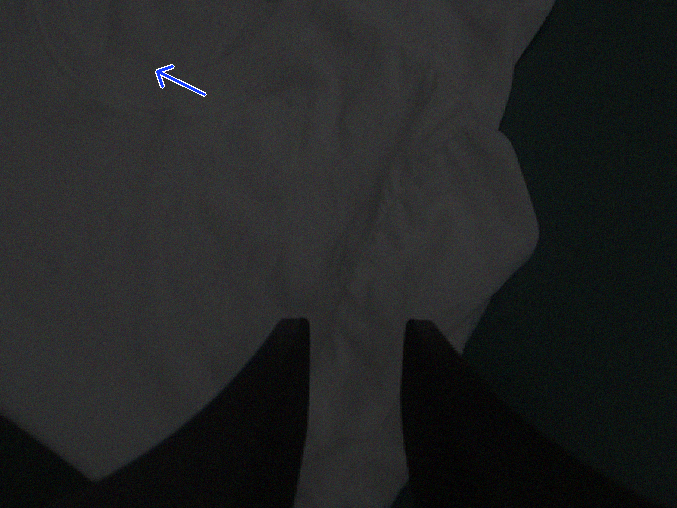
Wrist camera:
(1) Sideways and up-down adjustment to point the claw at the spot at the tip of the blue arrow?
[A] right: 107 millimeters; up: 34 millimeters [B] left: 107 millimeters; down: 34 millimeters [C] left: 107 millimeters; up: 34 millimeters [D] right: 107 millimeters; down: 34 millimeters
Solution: C
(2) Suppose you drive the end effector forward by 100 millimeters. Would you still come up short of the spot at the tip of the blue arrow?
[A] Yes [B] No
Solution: A
